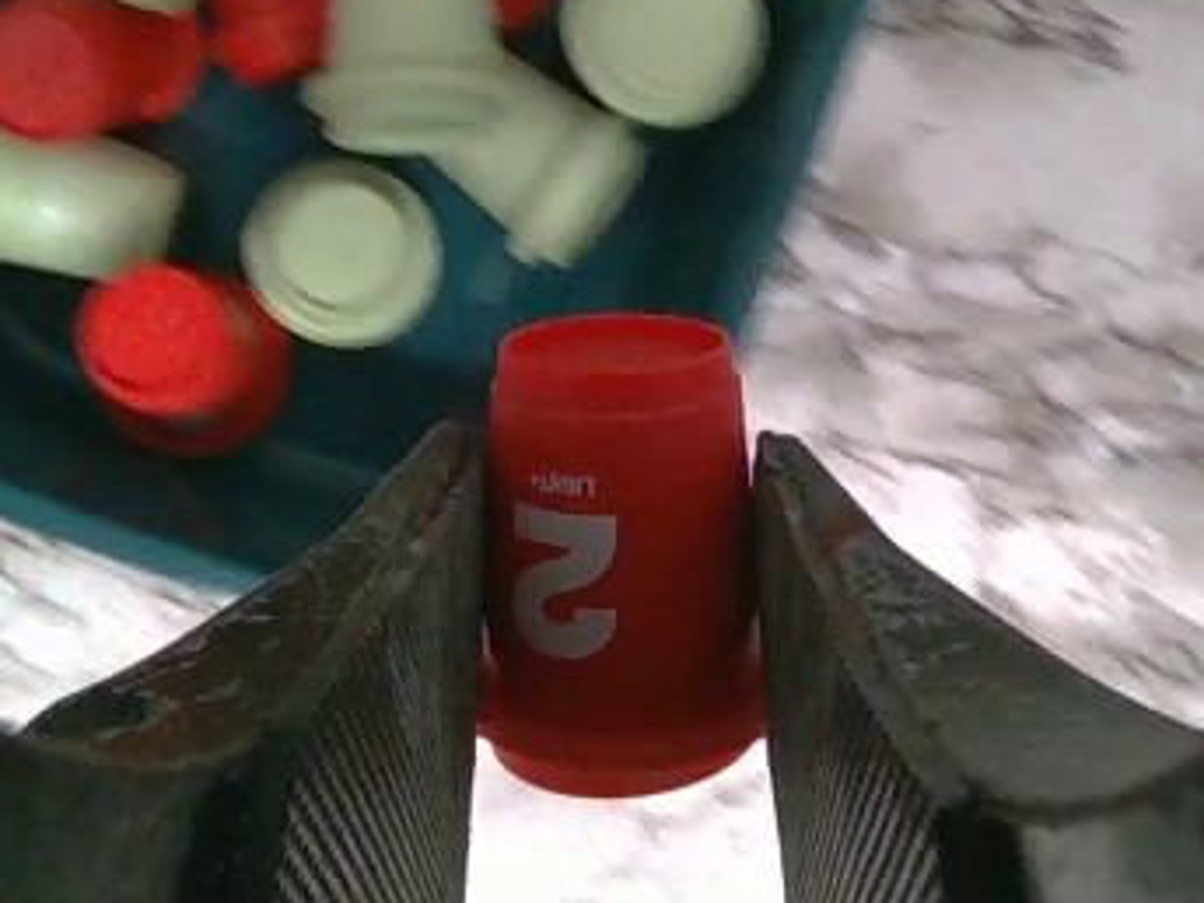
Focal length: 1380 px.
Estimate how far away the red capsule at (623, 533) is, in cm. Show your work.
Actual size ~ 5.0 cm
Endpoints: (623, 313), (623, 796)
Size in pixels = 796 - 313 = 483 px
Distance from the camera = focal length * actual size / size in pixels = 1380 * 5.0 / 483 = 14.3 cm
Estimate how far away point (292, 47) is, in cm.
25.3
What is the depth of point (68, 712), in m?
0.077
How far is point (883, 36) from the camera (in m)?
0.306
